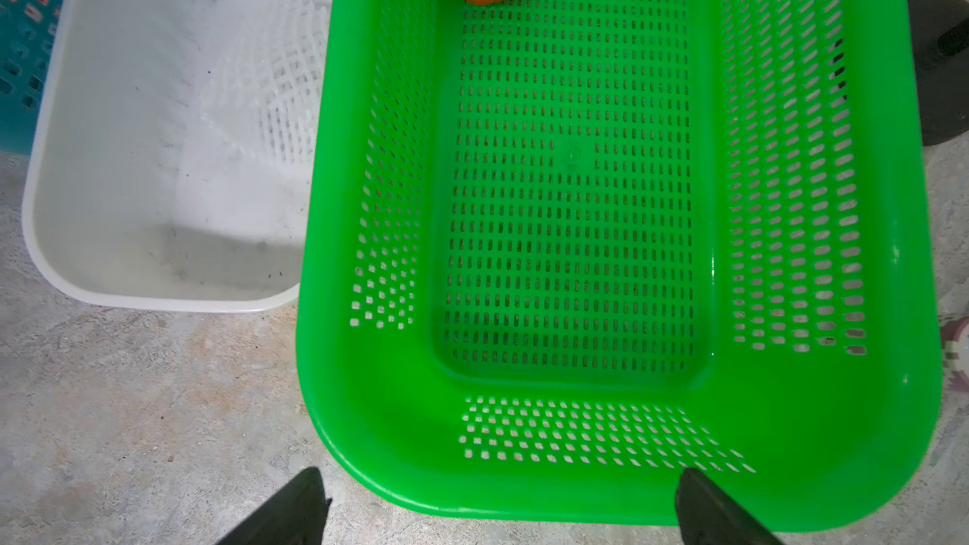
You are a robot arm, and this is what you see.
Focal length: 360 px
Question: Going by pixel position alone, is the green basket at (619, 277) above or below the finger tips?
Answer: above

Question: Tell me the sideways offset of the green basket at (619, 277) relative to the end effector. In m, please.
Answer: right 0.082m

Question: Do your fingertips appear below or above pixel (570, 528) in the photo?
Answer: above

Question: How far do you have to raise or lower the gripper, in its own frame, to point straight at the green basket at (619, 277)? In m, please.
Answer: down 0.020m

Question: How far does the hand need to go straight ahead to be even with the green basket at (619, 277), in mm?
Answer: ~158mm

